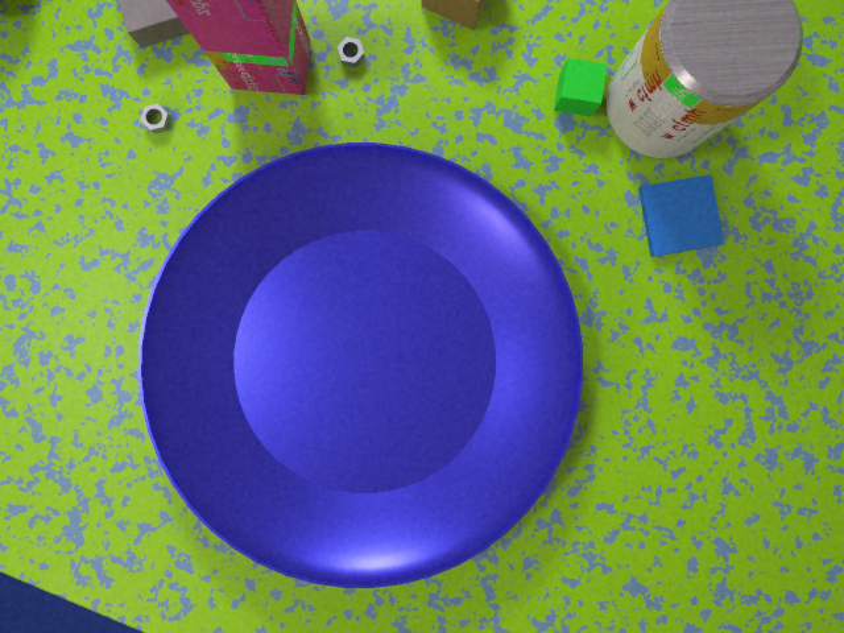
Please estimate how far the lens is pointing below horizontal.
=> Around 88°
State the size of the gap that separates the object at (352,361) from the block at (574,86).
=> Around 3.0 inches
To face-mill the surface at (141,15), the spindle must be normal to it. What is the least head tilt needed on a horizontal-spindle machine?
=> Around 90°
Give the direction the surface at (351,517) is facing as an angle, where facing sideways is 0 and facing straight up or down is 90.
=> Around 63°
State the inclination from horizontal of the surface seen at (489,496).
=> Around 32°
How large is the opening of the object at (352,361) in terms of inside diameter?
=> Around 10.6 inches
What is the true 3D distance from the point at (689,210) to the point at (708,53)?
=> Around 4.9 inches
